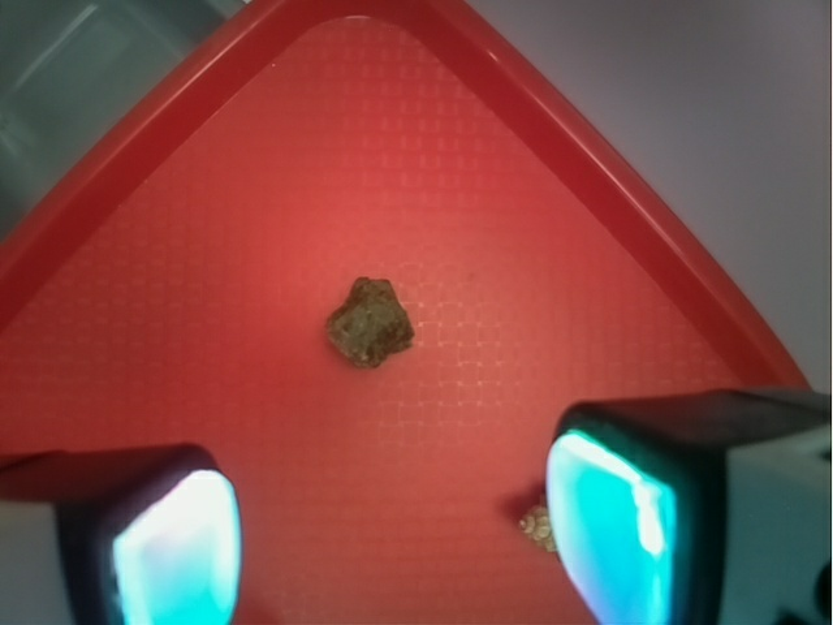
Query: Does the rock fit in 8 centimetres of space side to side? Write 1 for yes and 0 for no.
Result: 1
